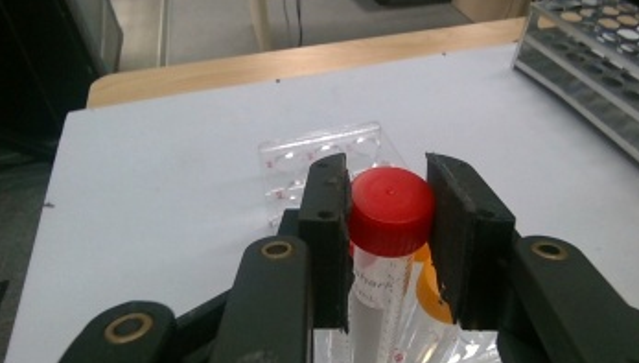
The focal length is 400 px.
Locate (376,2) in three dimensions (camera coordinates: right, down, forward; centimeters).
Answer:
(32.9, -102.2, 225.8)

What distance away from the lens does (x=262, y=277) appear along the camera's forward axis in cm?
6.4

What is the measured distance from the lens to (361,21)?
2081 mm

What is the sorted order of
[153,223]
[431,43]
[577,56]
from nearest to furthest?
[153,223]
[577,56]
[431,43]

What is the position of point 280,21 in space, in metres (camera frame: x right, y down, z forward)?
(-0.194, -0.821, 2.055)

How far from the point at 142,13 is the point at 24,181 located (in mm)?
1314

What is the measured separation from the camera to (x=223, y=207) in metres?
0.301

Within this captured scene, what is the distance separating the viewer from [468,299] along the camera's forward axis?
78 millimetres

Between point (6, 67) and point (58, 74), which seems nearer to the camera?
point (6, 67)

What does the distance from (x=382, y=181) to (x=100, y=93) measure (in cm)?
44.4

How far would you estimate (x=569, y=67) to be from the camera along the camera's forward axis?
1.181 ft

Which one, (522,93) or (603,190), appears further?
(522,93)

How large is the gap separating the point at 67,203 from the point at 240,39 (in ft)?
6.053

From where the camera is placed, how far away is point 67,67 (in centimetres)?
127.0

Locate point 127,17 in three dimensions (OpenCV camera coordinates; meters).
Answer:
(-1.020, -0.878, 2.189)

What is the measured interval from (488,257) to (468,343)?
0.323 ft

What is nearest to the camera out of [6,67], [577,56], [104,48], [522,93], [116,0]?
[577,56]

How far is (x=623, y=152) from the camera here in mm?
336

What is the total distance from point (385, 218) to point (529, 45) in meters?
0.406

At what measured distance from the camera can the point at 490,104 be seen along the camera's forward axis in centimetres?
39.0

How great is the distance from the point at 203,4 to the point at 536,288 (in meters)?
2.574

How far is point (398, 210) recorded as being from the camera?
0.310 feet

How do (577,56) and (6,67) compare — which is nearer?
(577,56)
